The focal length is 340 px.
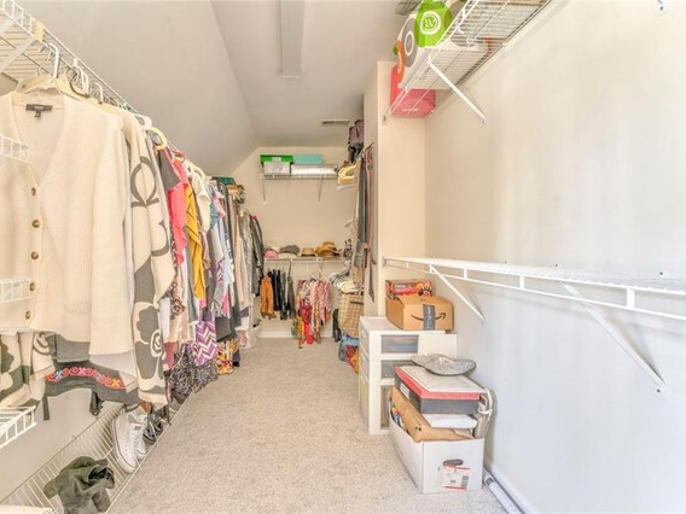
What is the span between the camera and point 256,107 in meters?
3.24

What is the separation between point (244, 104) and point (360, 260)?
180 cm

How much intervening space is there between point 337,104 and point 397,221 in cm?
139

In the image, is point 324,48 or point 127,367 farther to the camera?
point 324,48

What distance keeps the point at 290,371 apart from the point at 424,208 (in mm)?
1966

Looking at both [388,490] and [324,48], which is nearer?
[388,490]

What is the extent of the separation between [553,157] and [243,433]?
2231 mm

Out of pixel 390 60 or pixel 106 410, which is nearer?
pixel 106 410

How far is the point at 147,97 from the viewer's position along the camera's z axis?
1.97 metres

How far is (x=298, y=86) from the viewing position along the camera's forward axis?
9.24 feet

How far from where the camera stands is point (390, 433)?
2084 mm

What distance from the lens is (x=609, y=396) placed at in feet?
3.55

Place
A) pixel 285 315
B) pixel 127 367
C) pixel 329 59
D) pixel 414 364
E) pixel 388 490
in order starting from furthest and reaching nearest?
1. pixel 285 315
2. pixel 329 59
3. pixel 414 364
4. pixel 388 490
5. pixel 127 367

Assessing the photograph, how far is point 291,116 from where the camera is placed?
3.47m

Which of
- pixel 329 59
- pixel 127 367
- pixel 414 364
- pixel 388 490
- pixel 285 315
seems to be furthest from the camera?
pixel 285 315

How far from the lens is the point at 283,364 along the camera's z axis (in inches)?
135

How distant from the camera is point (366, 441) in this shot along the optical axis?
2.06 m

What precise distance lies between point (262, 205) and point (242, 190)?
1.68 ft

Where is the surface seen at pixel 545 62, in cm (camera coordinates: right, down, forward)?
(78, -76, 134)

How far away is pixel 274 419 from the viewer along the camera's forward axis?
2318 millimetres

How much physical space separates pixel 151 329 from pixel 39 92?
2.55ft

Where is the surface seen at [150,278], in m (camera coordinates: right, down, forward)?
(-0.57, 0.06, 0.99)

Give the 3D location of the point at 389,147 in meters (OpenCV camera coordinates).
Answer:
(0.35, -0.83, 2.58)
